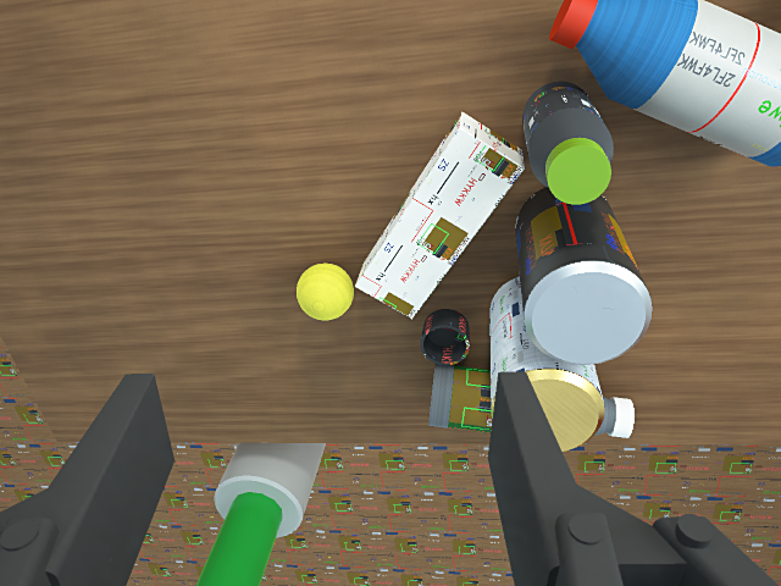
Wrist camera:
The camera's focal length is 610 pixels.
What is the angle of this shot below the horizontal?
58°.
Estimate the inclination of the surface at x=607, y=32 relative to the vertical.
58°.
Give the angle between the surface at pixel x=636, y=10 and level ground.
51°.
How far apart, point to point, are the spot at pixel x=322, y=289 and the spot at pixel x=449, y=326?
98 mm.
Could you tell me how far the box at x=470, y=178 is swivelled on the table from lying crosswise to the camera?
60°.
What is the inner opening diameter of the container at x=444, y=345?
33 mm.
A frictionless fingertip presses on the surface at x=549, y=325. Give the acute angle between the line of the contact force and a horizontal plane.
90°.
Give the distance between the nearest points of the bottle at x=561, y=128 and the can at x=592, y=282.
21 mm.
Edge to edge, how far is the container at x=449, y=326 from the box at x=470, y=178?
20 mm.
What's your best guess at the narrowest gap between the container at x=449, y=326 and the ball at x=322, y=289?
59 mm.
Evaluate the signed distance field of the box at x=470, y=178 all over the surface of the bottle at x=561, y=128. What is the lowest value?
8 mm.
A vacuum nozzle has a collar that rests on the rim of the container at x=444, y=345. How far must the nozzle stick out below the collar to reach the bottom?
21 mm.
